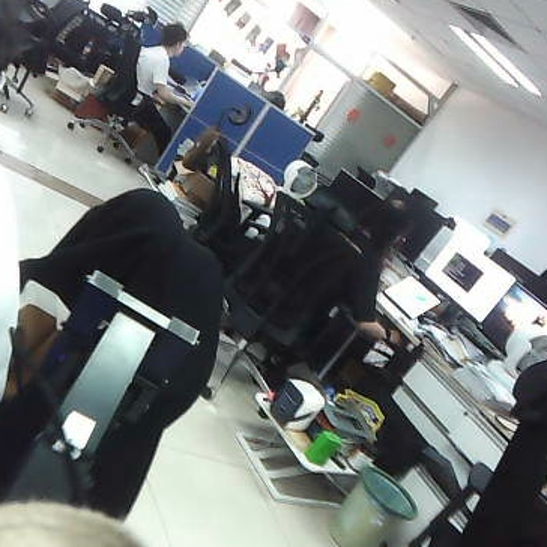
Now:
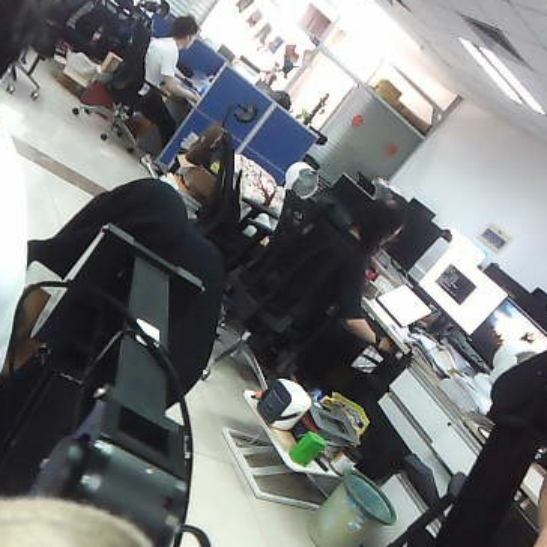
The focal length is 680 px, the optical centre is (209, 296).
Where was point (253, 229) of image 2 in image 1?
[254, 230]
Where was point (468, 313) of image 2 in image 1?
[477, 300]
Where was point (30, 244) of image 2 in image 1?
[23, 264]
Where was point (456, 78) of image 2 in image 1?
[449, 66]
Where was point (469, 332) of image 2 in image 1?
[480, 320]
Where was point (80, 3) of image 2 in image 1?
[68, 18]
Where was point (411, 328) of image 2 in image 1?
[420, 319]
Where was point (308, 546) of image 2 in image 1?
[331, 546]
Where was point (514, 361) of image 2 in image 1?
[528, 347]
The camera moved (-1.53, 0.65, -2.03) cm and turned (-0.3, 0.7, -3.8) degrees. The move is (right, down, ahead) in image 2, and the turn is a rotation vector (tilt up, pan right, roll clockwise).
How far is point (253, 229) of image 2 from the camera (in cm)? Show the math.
Same point in image 1: (254, 230)
Lens distortion: small
Corrected for the turn = (254, 230) rotated by (0.3, -0.7, 3.8) degrees = (250, 229)
Disparity in x = 250 - 253 = -3 px, too small to triangulate
Estimated depth ~ 446.4 cm
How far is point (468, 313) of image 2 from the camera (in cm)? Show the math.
Same point in image 1: (477, 300)
Lens distortion: small
Corrected for the turn = (477, 300) rotated by (0.3, -0.7, 3.8) degrees = (467, 314)
Disparity in x = 467 - 468 = -1 px, too small to triangulate
Estimated depth ~ 381.1 cm
